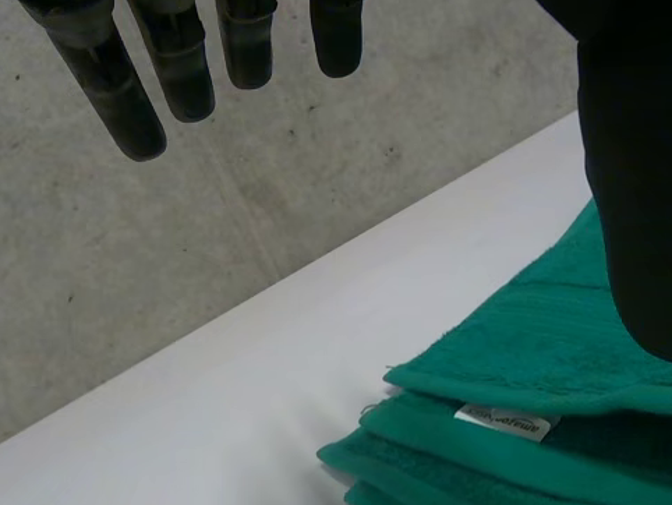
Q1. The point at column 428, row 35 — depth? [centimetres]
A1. Roughly 72.6 cm.

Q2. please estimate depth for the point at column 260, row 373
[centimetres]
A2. That's 45.7 cm.

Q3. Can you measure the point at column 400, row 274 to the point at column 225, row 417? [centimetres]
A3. About 20.4 cm apart.

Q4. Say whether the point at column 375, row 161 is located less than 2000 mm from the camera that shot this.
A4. yes

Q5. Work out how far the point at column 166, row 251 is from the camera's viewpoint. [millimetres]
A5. The point at column 166, row 251 sits about 629 mm away.

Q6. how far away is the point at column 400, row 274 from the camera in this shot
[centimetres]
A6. 50.9 cm or so.

